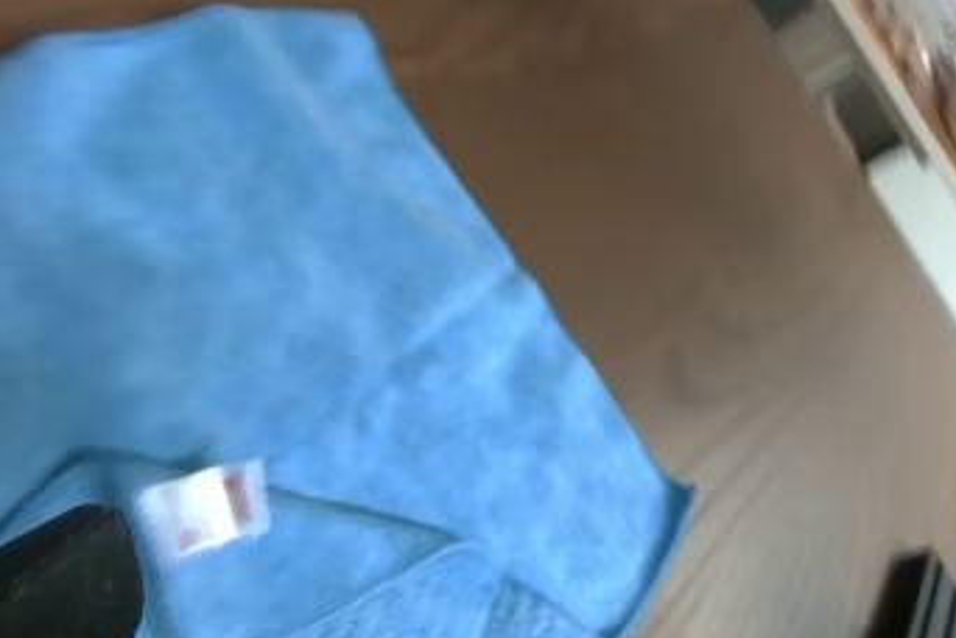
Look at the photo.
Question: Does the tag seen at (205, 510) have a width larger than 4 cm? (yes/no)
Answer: No

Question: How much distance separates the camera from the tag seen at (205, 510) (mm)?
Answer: Approximately 255 mm.

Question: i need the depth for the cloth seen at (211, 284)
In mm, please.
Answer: Roughly 306 mm from the viewpoint.

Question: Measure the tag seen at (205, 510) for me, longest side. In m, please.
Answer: Roughly 0.033 m at its longest.

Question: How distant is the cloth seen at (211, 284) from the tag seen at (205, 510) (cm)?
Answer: I get 8.1 cm.

